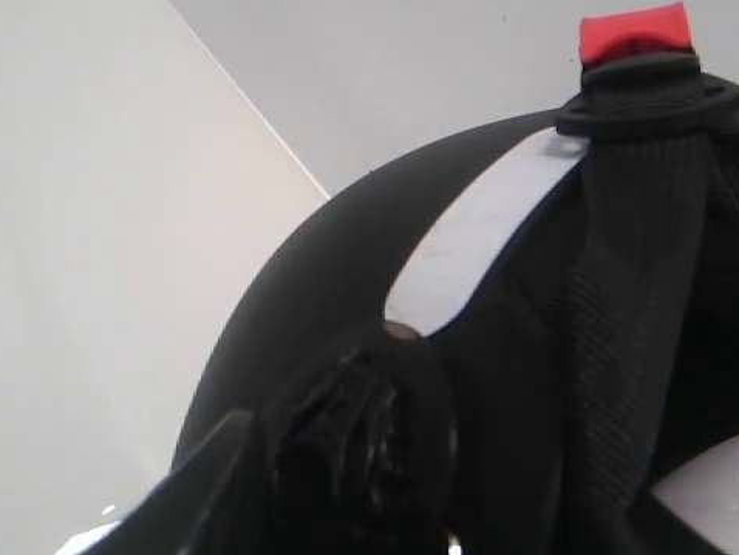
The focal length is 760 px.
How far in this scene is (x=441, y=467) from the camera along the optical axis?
8.5 cm

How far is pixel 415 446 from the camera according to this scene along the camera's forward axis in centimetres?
8.7

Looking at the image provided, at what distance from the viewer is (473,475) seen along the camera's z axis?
85mm

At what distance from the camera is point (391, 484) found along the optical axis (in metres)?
0.086

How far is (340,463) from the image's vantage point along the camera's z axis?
3.34 inches

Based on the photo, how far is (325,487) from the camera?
85 millimetres
